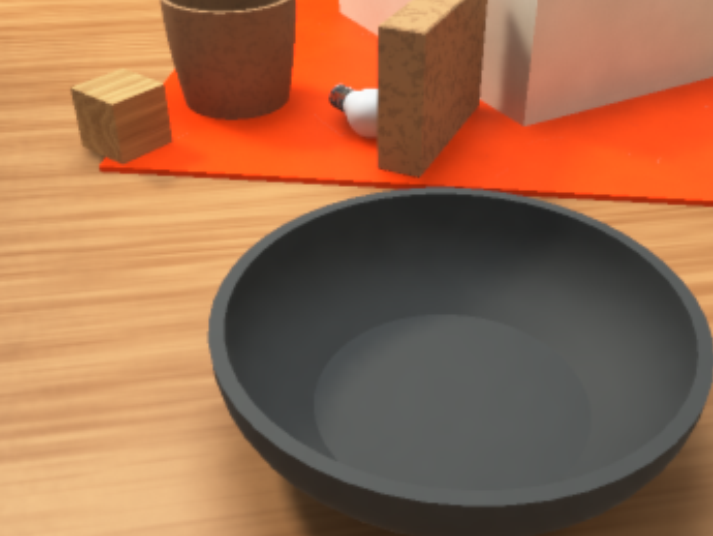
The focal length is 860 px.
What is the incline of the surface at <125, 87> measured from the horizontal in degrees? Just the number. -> 2
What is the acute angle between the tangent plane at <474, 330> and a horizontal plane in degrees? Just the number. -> 0
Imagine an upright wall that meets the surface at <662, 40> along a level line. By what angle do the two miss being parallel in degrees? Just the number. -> 0
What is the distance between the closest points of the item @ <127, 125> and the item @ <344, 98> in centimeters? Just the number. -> 7.5
